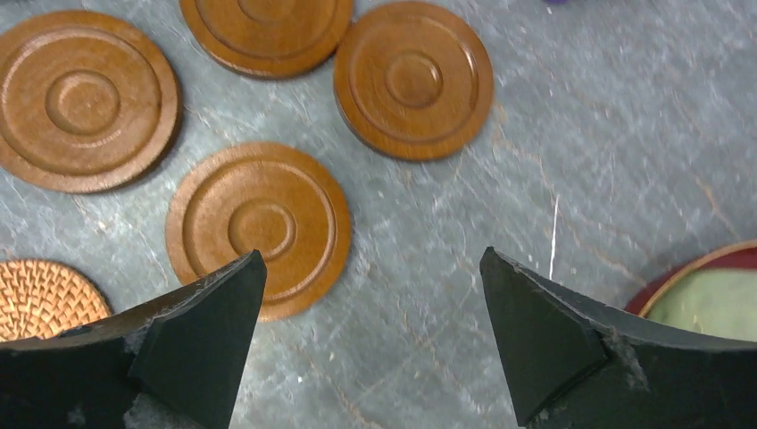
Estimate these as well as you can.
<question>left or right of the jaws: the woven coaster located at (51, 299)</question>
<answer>With the gripper as reference, the woven coaster located at (51, 299) sits to the left.</answer>
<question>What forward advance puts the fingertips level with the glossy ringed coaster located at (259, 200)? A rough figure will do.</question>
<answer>The fingertips would draw level with the glossy ringed coaster located at (259, 200) after a forward move of 0.08m.</answer>
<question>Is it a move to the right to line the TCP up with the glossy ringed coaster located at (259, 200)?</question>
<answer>Nope.</answer>
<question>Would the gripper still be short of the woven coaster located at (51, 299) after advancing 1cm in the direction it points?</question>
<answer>Yep.</answer>
